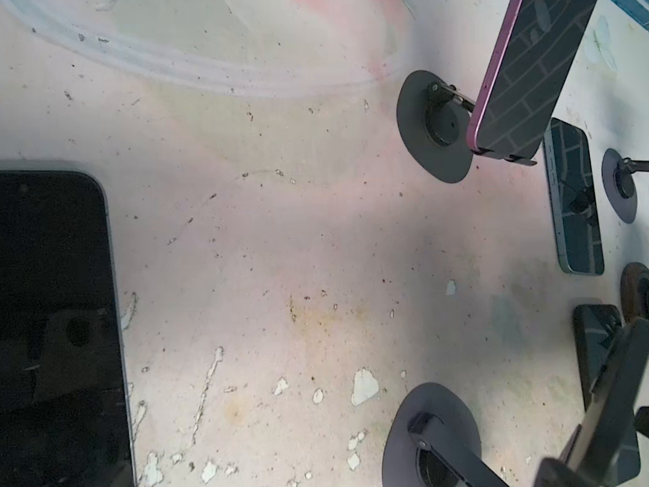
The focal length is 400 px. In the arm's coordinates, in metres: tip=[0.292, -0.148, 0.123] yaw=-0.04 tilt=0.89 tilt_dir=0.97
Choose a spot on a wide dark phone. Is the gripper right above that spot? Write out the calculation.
Wide dark phone: pixel (8, 472)
Where the gripper would land: (189, 421)
Offset right in the image ≈ -0.065 m
Offset up in the image ≈ -0.011 m
Image right, in the arm's axes = (cos(yaw), sin(yaw)) = (cos(-0.04), sin(-0.04)) = (0.999, -0.040)
Image up, in the arm's axes = (-sin(yaw), cos(yaw)) = (0.040, 0.999)
Move = offset right × image right + offset up × image up = -0.065 × (0.999, -0.040) + (-0.011) × (0.040, 0.999) = (-0.065, -0.008) m
Target = tip + move = (0.292, -0.148) + (-0.065, -0.008) = (0.227, -0.156) m
Distance to move = √((-0.065)² + (-0.008)²) = 0.065 m
Lined up (within 0.02 m)? 0.065 ≥ 0.02, so no
